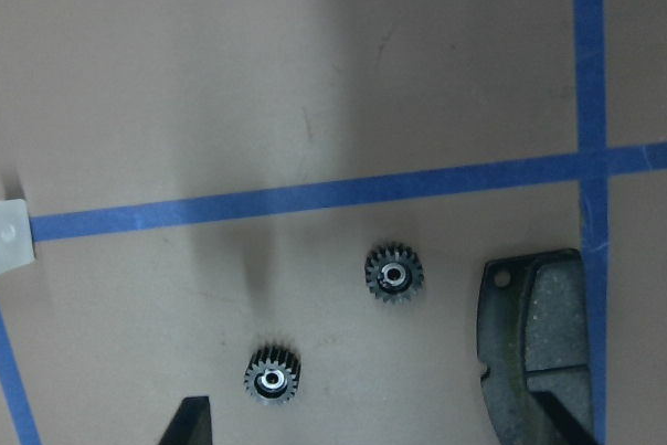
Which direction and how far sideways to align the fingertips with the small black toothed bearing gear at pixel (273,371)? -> Just about 0.03 m left.
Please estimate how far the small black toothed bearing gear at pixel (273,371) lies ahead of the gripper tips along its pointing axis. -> Looks like 0.04 m.
